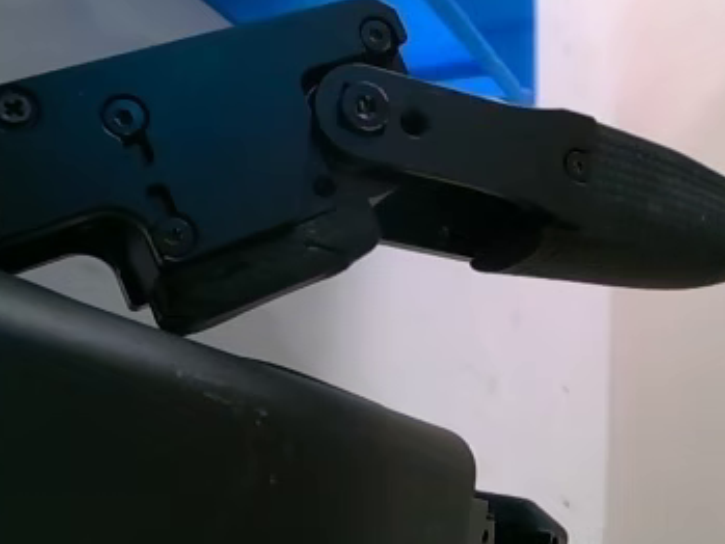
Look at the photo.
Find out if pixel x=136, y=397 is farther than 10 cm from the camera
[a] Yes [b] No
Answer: b
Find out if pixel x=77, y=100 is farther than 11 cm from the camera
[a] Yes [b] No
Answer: b
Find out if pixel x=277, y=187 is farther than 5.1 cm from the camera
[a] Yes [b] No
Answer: a
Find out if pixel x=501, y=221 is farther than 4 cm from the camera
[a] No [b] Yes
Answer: b
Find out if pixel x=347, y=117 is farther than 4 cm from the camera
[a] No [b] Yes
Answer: b
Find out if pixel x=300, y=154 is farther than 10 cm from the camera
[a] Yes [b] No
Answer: b
